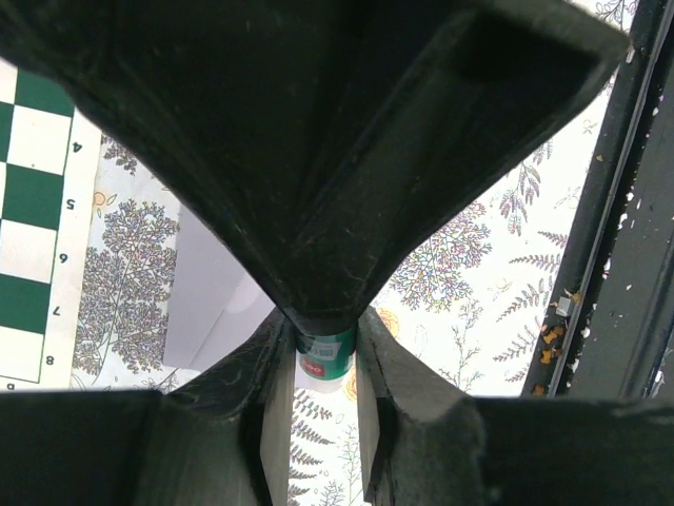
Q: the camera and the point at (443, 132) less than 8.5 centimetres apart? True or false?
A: true
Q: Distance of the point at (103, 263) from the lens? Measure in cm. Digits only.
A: 30.2
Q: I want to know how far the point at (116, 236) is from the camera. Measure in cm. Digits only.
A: 29.9
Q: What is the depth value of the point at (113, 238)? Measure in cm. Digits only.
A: 30.0
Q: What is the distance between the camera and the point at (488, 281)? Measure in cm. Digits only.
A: 31.7
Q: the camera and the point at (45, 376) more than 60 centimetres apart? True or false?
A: false
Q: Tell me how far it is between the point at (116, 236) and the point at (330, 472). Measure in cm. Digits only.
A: 22.9
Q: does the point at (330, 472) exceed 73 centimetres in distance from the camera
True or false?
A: false
